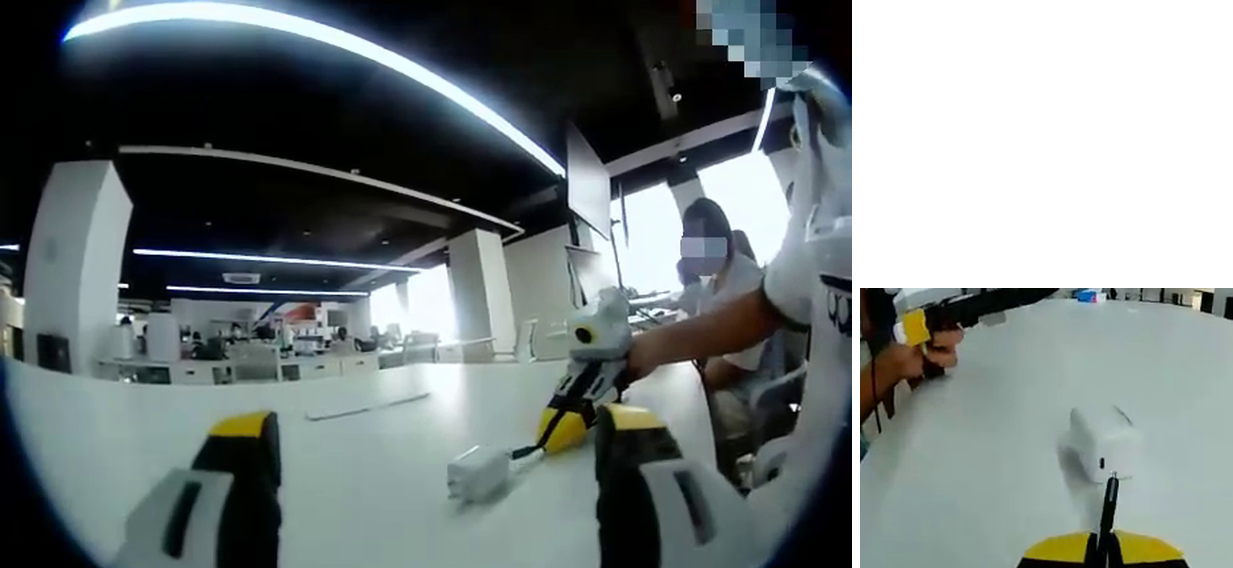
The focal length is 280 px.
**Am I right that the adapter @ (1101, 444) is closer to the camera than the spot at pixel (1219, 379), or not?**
yes

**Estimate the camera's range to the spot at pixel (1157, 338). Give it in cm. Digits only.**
58.4

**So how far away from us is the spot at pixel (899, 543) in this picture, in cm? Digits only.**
13.4

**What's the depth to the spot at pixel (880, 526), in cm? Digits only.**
14.4

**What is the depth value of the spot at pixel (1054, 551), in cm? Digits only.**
9.6

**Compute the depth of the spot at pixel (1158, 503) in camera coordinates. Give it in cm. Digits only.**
15.5

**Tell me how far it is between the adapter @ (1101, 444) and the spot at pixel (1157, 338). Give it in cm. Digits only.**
52.4

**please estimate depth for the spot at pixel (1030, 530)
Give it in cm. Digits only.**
14.5

